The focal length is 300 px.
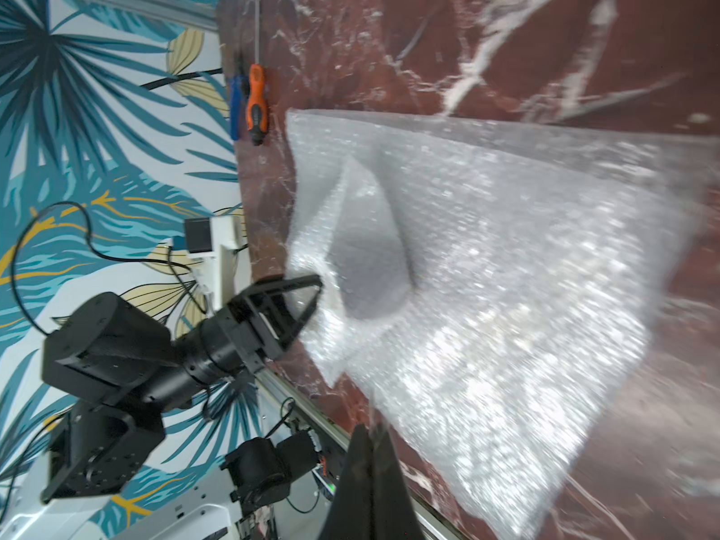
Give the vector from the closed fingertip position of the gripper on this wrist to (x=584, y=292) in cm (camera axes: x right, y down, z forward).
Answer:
(14.2, -3.6, 9.6)

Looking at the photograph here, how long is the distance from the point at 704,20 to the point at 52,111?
80.4cm

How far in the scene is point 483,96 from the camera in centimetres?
22.2

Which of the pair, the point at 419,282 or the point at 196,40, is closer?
the point at 419,282

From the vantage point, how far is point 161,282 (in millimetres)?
656

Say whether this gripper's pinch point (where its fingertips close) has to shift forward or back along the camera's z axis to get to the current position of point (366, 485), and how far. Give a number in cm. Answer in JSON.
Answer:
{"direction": "back", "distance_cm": 2.6}

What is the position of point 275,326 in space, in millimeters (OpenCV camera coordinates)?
(-78, 49, 285)

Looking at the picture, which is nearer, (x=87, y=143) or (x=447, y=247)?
(x=447, y=247)

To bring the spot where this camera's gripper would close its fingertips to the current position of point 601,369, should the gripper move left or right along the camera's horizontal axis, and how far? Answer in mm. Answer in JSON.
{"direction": "right", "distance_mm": 153}

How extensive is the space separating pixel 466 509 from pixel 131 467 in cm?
32.2

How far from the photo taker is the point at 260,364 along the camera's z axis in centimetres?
28.0

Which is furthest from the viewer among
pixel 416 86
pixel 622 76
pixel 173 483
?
pixel 173 483

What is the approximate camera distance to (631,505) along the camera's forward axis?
19.2cm

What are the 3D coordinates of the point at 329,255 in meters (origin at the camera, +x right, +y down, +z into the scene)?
(-0.024, -0.011, 0.247)

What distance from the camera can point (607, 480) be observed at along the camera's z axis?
20.1cm

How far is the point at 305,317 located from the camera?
0.294m

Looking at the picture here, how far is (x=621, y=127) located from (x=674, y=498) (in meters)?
0.204

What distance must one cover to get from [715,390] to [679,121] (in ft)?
0.431

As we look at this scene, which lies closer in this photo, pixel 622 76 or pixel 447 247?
pixel 622 76

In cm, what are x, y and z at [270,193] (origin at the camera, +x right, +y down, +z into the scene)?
(-15.9, -12.9, 54.8)

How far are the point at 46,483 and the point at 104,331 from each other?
14.7 cm

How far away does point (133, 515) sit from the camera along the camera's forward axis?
2.189ft

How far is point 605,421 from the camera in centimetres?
19.5

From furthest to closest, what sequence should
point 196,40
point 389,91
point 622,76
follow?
1. point 196,40
2. point 389,91
3. point 622,76

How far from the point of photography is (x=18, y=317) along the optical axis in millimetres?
529

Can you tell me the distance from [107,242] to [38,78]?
0.872 feet

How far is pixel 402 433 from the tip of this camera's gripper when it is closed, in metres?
0.302
